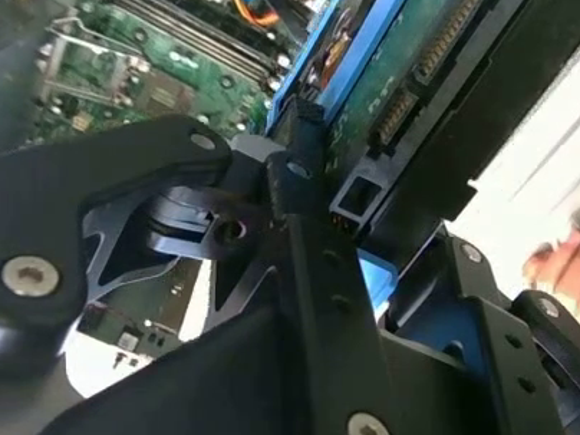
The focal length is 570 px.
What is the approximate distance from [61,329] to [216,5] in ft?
1.26

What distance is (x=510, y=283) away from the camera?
56.8 centimetres

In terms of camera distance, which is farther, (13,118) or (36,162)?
(13,118)

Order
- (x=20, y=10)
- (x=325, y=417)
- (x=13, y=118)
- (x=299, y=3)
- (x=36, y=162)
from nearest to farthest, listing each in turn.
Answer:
(x=325, y=417)
(x=36, y=162)
(x=299, y=3)
(x=20, y=10)
(x=13, y=118)

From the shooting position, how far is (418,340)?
4.66 inches

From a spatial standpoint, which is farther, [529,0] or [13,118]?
[13,118]

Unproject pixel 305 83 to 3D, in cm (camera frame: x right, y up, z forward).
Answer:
(0.5, 4.7, 19.7)

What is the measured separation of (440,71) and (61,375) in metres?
0.09

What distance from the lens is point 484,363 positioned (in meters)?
0.09

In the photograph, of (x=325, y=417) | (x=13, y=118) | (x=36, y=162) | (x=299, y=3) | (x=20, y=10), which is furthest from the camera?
(x=13, y=118)

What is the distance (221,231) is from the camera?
11.5 cm

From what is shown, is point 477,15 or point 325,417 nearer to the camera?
point 325,417

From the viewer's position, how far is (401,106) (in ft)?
0.39

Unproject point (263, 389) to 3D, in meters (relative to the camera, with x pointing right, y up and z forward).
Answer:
(-0.003, -0.022, 0.076)

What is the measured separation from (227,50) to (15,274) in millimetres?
389

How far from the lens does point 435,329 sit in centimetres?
11.4

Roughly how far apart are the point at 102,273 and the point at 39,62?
1.252 ft

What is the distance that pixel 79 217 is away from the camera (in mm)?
84

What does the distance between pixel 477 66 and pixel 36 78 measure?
0.42m

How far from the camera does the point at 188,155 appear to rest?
0.360 feet

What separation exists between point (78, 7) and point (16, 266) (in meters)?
0.42

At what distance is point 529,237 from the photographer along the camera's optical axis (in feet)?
1.76

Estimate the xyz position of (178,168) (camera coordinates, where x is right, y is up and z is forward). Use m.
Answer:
(-0.020, 0.009, 0.106)
